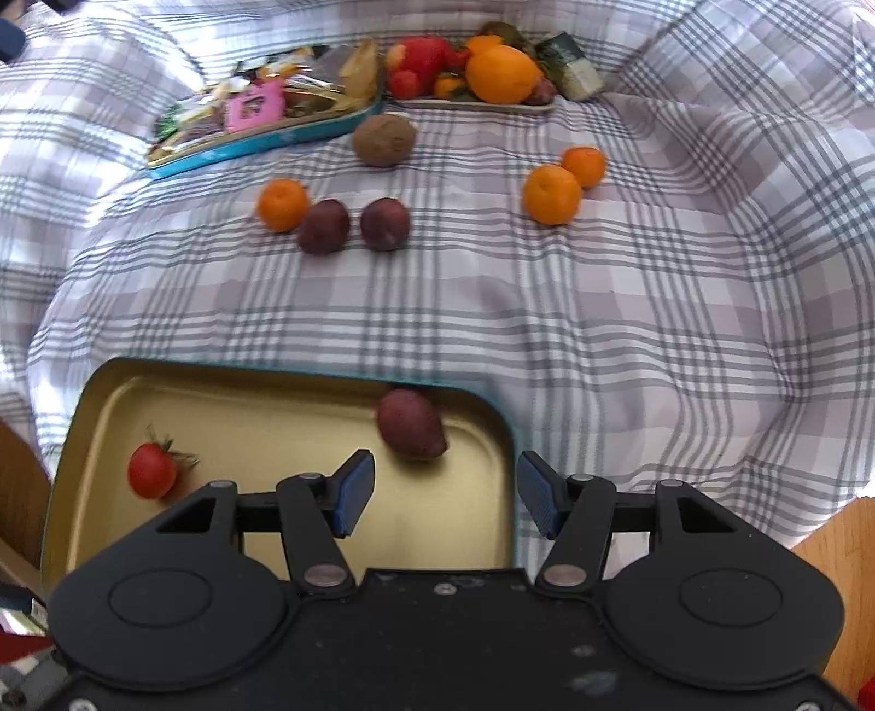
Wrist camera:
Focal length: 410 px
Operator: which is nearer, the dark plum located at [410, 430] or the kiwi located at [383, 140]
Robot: The dark plum.
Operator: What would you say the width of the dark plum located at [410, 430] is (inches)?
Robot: 1.4 inches.
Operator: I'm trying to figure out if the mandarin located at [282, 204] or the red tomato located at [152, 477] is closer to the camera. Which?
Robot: The red tomato.
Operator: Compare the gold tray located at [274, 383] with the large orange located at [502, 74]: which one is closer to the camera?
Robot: The gold tray.
